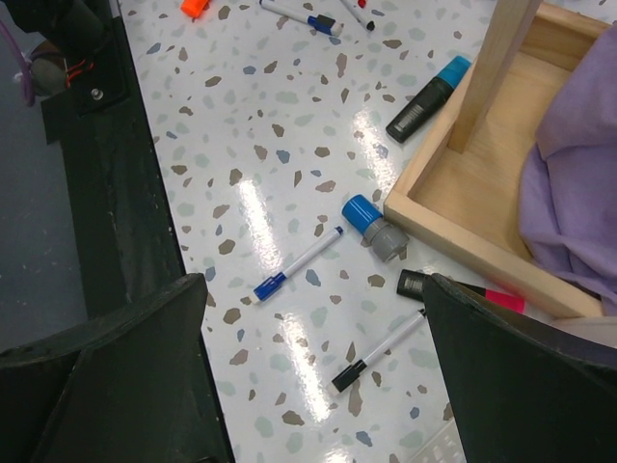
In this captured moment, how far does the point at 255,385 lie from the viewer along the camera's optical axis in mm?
355

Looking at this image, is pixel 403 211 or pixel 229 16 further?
pixel 229 16

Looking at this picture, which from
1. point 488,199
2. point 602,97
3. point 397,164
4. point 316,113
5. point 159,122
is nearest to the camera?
point 602,97

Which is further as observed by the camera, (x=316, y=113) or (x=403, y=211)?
(x=316, y=113)

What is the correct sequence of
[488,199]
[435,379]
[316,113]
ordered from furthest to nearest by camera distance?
[316,113] → [488,199] → [435,379]

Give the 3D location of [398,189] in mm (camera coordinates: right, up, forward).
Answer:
(70, 41, 322)

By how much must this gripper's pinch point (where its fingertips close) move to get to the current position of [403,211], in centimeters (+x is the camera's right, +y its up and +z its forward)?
(7.4, 3.9, 16.6)

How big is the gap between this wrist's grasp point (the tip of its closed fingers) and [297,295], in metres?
0.22

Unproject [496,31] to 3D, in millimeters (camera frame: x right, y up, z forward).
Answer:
(107, 121, 221)

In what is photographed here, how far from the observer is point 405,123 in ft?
1.23

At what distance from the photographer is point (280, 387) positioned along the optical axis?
35.1 cm

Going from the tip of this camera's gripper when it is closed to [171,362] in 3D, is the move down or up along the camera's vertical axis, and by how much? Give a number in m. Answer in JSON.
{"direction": "down", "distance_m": 0.020}

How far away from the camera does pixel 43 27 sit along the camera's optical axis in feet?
1.33

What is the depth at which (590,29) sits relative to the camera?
32.4 centimetres

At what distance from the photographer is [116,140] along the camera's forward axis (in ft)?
1.46

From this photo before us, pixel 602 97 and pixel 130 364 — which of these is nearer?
pixel 130 364

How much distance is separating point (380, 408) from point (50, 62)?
57.8cm

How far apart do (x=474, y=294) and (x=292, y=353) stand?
0.27m

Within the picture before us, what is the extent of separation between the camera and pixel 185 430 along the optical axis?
1.159ft

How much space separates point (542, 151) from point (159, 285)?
15.18 inches

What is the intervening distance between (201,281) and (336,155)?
0.912 ft

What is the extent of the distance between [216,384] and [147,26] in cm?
44.9

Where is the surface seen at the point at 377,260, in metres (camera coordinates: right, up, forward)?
(0.058, -0.022, 0.362)

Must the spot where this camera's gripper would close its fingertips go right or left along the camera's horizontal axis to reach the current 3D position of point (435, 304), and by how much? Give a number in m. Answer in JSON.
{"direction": "right", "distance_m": 0.044}

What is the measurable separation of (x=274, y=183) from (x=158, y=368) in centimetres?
30.9

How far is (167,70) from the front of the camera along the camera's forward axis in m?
0.46

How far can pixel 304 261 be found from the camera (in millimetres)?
371
